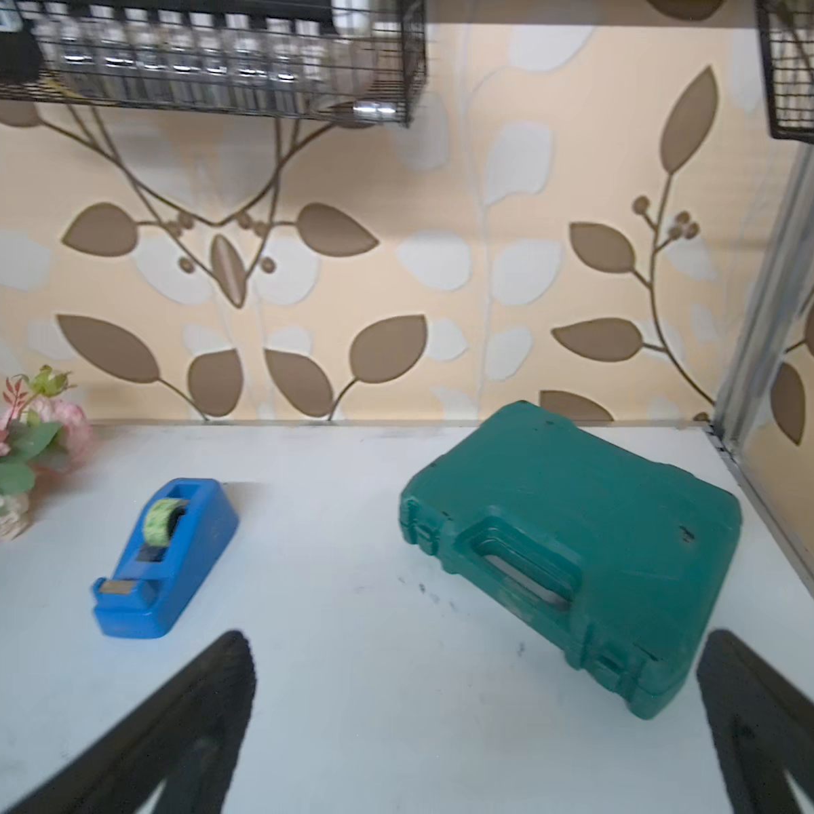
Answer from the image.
camera to the blue tape dispenser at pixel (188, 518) distance pls

The camera sees the blue tape dispenser at a depth of 381mm.

Which direction, left or right, aligns the end effector with the blue tape dispenser?

Measured against the claw, the blue tape dispenser lies left.

